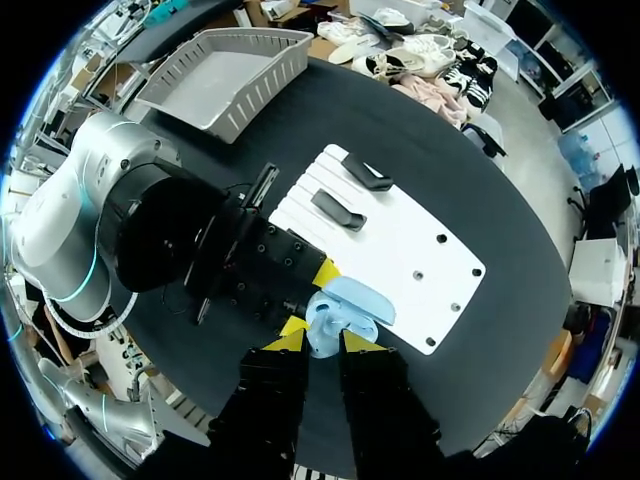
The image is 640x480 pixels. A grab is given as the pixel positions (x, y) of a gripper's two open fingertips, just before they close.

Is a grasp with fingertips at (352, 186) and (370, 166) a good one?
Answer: Yes

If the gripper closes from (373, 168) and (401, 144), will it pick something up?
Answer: No

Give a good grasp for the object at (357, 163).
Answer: [[355, 190], [374, 167]]

